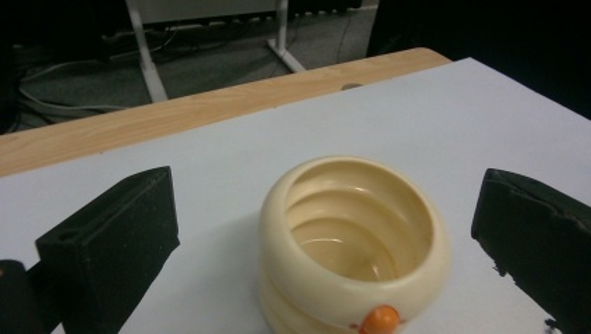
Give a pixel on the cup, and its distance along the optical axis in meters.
(353, 241), 0.24 m
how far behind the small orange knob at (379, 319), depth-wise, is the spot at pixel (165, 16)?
Around 1.33 m
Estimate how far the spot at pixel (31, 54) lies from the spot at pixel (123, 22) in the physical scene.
Around 0.47 m
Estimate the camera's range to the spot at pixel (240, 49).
Around 1.81 m
